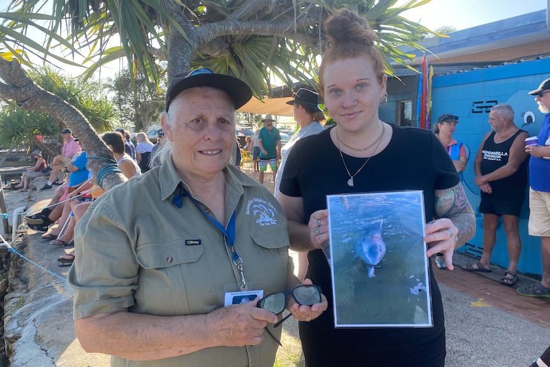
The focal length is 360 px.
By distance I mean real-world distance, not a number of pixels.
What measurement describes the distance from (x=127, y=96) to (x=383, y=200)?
30.7 metres

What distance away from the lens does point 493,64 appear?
6.52 metres

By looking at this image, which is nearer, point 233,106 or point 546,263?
point 233,106

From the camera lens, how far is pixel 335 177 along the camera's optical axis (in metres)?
1.70

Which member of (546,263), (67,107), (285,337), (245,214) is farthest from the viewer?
(546,263)

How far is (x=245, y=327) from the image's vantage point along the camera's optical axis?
1279 millimetres

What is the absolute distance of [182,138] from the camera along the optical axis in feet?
5.09

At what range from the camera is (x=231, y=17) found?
110 inches

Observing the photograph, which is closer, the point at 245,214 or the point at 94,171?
the point at 245,214

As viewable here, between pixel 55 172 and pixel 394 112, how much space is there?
12639mm

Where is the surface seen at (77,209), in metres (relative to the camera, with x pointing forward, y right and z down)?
(5.86, -3.26, 0.43)

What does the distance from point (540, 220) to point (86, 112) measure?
61.8ft

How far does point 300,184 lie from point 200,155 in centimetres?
54

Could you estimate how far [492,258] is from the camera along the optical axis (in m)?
5.27

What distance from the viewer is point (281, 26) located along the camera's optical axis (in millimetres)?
2912

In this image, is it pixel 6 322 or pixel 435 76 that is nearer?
pixel 6 322

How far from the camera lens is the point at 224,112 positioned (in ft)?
5.38

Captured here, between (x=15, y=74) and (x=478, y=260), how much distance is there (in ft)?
19.7

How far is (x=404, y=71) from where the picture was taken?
6.27 m

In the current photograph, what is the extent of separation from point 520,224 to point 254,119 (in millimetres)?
36620

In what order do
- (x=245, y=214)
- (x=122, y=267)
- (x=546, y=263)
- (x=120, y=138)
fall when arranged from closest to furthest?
(x=122, y=267) → (x=245, y=214) → (x=546, y=263) → (x=120, y=138)

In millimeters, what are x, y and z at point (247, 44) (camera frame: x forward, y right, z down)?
(3256, -249, -1276)

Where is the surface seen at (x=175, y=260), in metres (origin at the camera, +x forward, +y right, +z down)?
(1.32, -0.37, 0.29)
